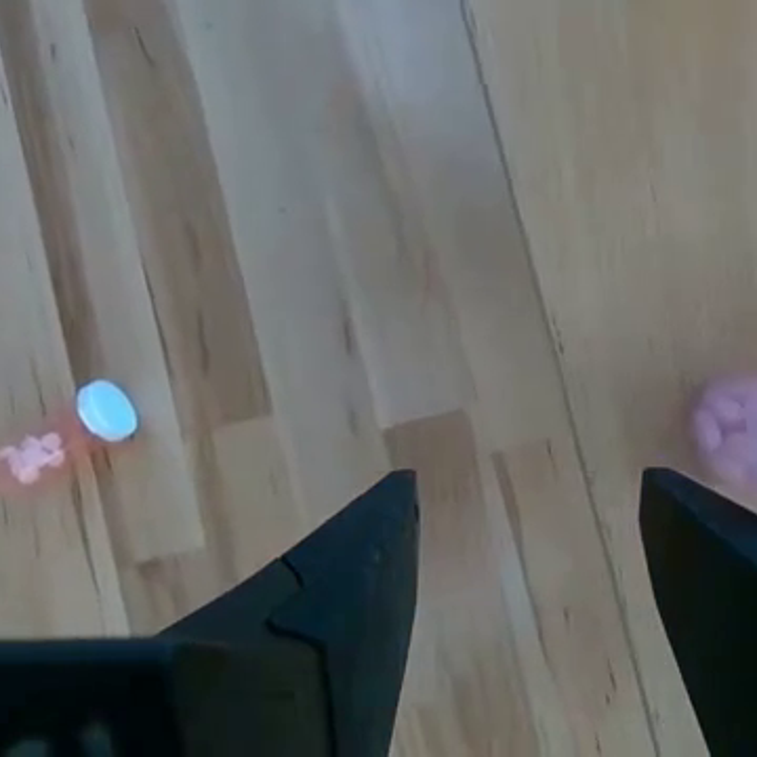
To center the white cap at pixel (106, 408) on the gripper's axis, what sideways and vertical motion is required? left 169 millimeters, down 58 millimeters
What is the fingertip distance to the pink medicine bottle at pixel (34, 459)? 286 millimeters
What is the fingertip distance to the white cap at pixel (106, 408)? 247 millimeters
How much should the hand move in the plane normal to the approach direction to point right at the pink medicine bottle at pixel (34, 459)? left 210 millimeters, down 85 millimeters
